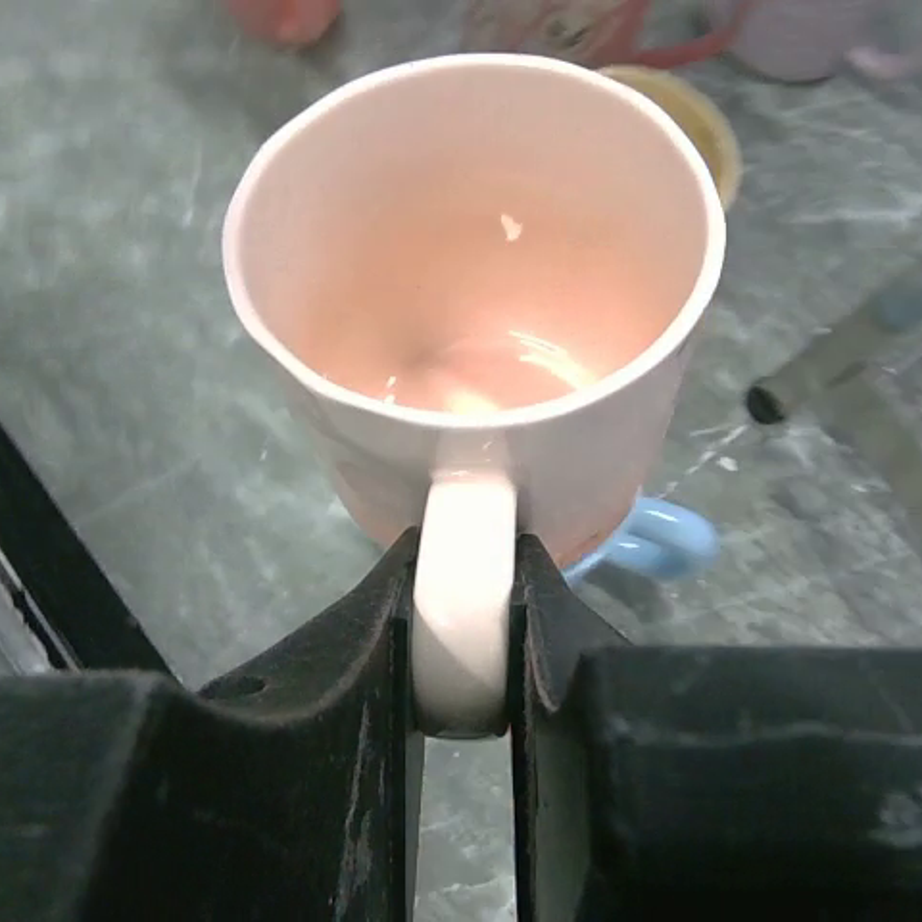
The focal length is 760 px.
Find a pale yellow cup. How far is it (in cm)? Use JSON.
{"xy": [684, 104], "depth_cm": 30.5}
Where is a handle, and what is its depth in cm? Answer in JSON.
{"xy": [465, 552], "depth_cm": 11.9}
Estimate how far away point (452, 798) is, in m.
0.309
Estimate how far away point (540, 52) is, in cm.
34.4
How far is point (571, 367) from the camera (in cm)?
20.1
